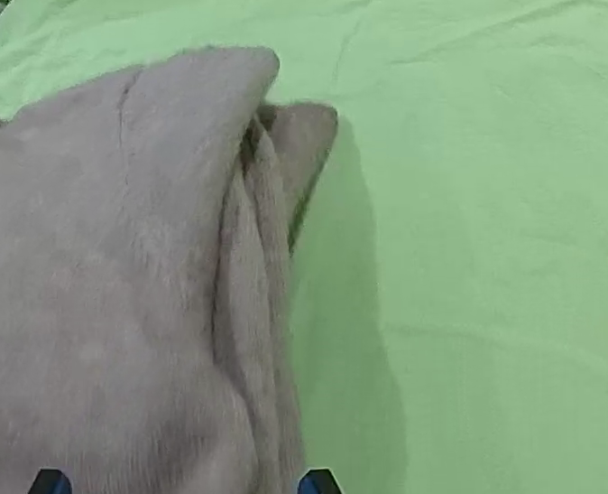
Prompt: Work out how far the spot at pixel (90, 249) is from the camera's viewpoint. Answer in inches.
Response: 7 inches, roughly.

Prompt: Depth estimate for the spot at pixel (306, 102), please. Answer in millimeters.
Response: I'd estimate 272 millimeters.

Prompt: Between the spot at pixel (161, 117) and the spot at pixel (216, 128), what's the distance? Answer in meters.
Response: About 0.04 meters apart.

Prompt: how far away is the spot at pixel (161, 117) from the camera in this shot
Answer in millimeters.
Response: About 236 millimeters.

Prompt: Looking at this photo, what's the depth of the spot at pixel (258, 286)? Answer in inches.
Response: Maybe 7 inches.

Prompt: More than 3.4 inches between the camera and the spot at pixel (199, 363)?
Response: Yes

